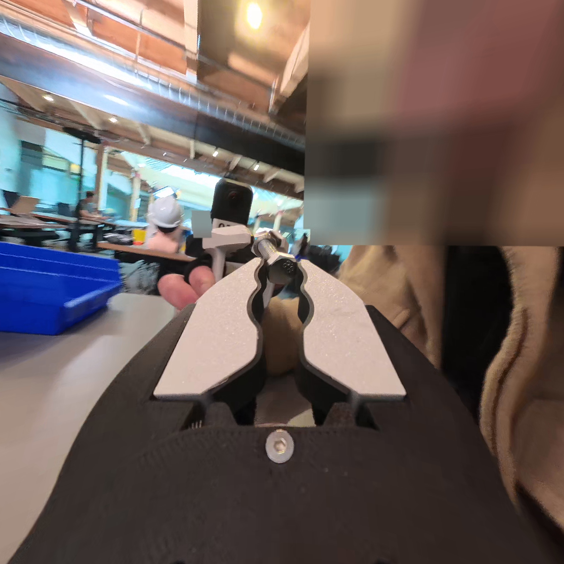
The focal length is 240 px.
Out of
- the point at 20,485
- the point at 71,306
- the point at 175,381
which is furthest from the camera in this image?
the point at 71,306

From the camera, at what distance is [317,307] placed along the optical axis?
3.62 inches

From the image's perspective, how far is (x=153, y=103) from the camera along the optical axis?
137.66 inches

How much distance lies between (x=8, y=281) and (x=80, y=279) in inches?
7.90

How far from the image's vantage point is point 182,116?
365.5cm

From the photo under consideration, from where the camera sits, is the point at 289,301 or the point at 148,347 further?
the point at 289,301

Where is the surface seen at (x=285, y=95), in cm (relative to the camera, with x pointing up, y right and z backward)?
(261.8, 4.7, -332.4)

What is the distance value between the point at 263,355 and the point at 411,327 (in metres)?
0.239

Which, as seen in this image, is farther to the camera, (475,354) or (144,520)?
(475,354)

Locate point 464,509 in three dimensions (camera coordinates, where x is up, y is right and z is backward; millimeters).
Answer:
(-39, 32, -41)

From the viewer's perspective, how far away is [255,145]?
409.1 centimetres

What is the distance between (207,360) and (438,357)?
0.241m

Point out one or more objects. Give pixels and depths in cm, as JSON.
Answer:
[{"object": "bolt", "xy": [282, 268], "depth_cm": 12.8}, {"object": "ceiling lamp", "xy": [254, 15], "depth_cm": 253.8}]

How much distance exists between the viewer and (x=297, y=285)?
0.406 feet

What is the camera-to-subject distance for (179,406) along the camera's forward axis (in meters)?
0.060

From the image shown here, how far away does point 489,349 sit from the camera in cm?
20.1

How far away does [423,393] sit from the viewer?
0.063m
